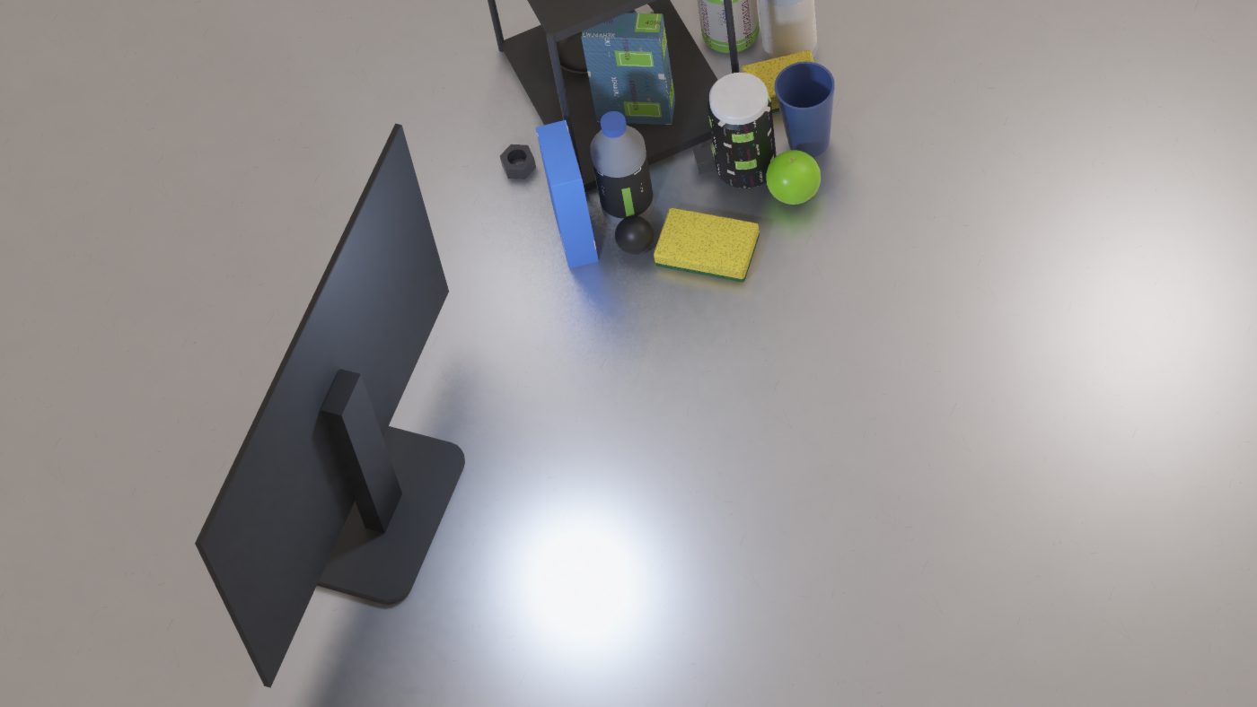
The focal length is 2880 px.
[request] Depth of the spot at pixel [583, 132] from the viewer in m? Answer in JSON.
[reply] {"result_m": 3.62}
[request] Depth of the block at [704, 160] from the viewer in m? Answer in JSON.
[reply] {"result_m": 3.57}
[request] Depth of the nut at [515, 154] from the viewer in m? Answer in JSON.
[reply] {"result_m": 3.62}
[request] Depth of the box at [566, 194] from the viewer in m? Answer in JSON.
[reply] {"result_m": 3.40}
